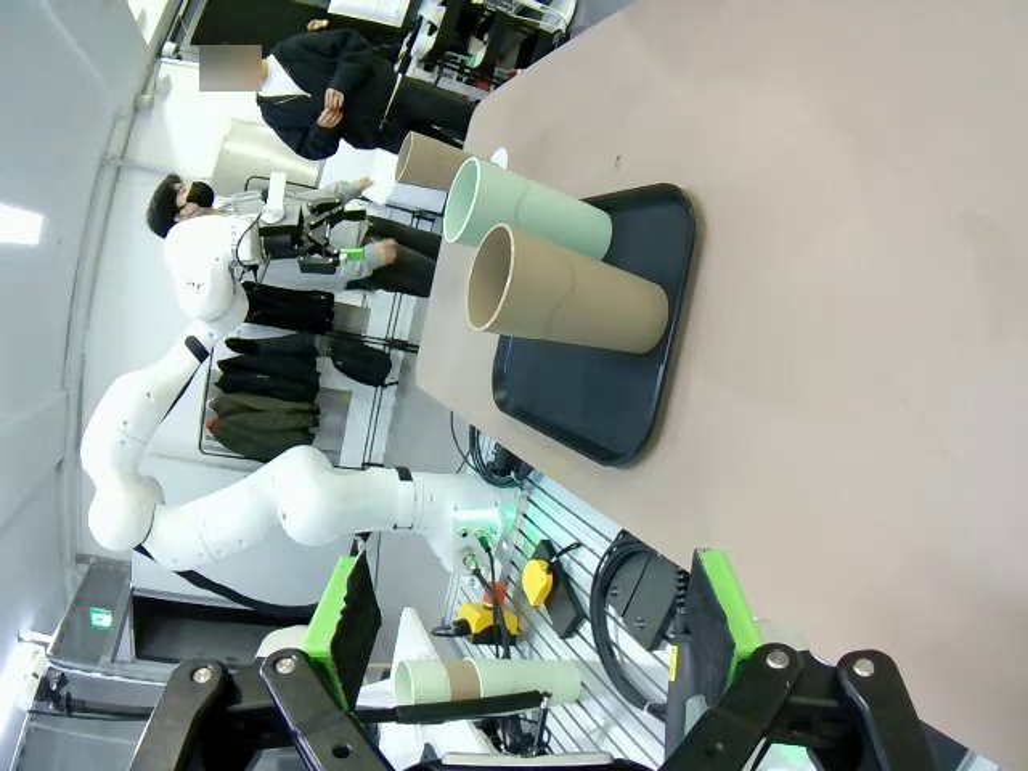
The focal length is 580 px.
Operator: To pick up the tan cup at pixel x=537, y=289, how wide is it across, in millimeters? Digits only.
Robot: 72
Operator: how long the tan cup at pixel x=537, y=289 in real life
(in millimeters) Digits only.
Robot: 169
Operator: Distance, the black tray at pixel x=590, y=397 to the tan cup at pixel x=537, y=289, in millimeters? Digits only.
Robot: 189
